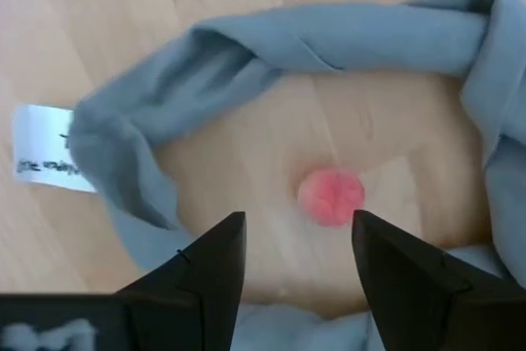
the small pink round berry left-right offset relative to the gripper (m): 0.02 to the right
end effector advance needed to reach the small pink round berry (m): 0.05
